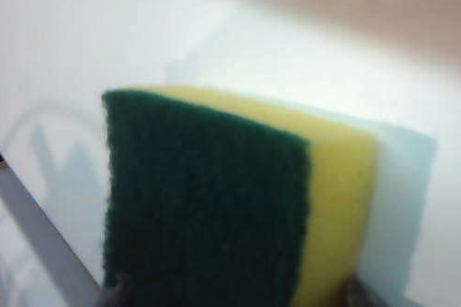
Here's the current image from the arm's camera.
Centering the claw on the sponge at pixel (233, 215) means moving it 0.002 m to the left and 0.018 m up.
